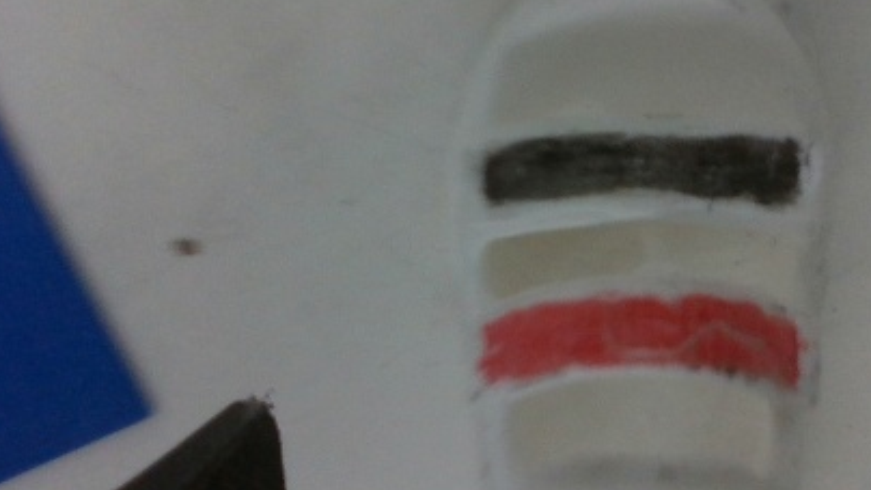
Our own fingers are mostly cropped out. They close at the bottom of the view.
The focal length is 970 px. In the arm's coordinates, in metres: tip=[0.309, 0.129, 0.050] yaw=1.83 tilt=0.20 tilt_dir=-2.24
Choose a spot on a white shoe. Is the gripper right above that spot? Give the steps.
White shoe: pixel (641, 253)
Spot straight below the gripper: (584, 436)
Offset right in the image: about 0.007 m
Offset up in the image: about 0.023 m
Image right, in the arm's axes = (cos(yaw), sin(yaw)) = (cos(1.83), sin(1.83)) = (-0.256, 0.967)
Image up, in the arm's axes = (-sin(yaw), cos(yaw)) = (-0.967, -0.256)
Move = offset right * image right + offset up * image up = 0.007 * (-0.256, 0.967) + 0.023 * (-0.967, -0.256) = (-0.024, 0.001) m
Target = tip + move = (0.309, 0.129) + (-0.024, 0.001) = (0.285, 0.130) m
Length of the move = sqrt((-0.024)^2 + 0.001^2) = 0.024 m
Lined up (within 0.02 m)? 0.024 >= 0.02, so no
